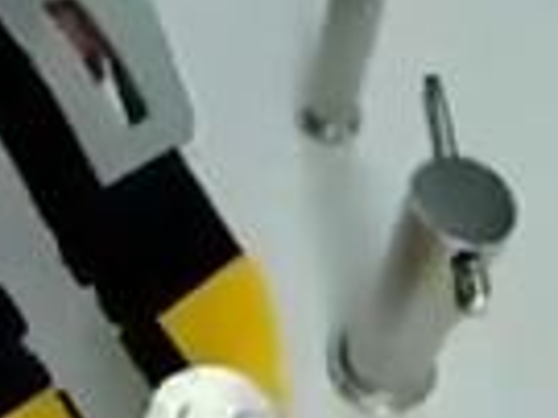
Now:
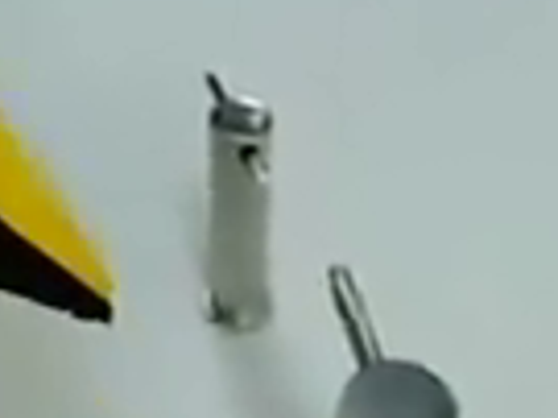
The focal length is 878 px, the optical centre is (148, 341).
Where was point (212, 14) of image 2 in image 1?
out of view
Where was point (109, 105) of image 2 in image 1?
out of view
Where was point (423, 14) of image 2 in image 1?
out of view
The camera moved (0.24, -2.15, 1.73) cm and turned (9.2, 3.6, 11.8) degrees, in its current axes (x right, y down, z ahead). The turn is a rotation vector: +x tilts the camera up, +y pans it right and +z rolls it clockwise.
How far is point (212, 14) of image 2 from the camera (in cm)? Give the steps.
Same point in image 1: out of view, so can't triangulate
Estimated depth ~ 31.3 cm
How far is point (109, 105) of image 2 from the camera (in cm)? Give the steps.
Same point in image 1: out of view, so can't triangulate
Estimated depth ~ 28.1 cm
